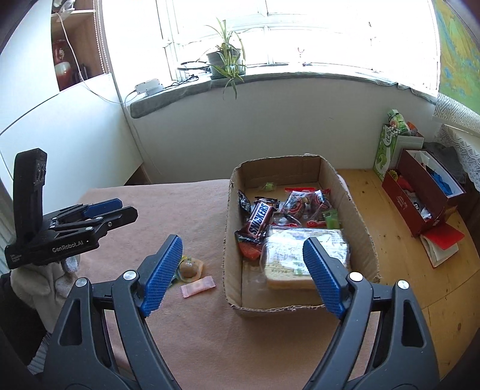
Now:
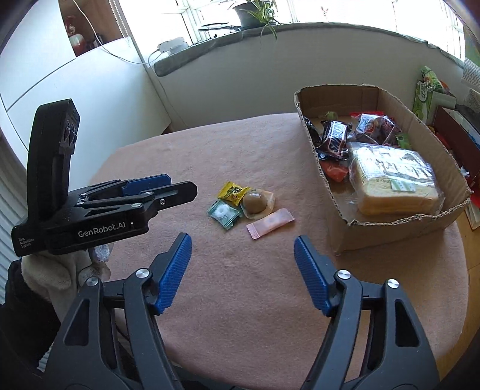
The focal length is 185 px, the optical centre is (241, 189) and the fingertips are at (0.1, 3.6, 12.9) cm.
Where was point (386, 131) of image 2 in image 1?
[314, 207]
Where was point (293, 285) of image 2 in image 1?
[208, 333]
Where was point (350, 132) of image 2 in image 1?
[276, 210]
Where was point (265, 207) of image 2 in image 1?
[195, 274]
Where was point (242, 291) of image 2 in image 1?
[175, 332]
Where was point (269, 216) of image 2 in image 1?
[197, 281]
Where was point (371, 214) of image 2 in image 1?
[277, 289]
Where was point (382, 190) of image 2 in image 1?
[283, 274]
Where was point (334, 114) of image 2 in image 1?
[273, 185]
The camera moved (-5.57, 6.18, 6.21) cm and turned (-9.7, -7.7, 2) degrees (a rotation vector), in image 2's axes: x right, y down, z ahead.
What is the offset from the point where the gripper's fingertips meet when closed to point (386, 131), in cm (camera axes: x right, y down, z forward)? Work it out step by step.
In image 1: (314, 207)
Lens distortion: too large to triangulate
Estimated depth ≈ 19.4 cm
Right of the camera ≈ 20.7 cm
Down from the camera ≈ -8.2 cm
Offset = (right, down, depth) − fingertips = (20.7, -8.2, 19.4) − (0.1, 3.6, 12.9) = (20.6, -11.8, 6.5) cm
Between the fingers? no
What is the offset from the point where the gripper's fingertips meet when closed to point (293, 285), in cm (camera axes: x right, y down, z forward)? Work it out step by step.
In image 1: (208, 333)
Lens distortion: too large to triangulate
Estimated depth ≈ 14.4 cm
Right of the camera ≈ 4.7 cm
Down from the camera ≈ 8.5 cm
Offset = (right, down, depth) − fingertips = (4.7, 8.5, 14.4) − (0.1, 3.6, 12.9) = (4.6, 4.9, 1.5) cm
Between the fingers? no
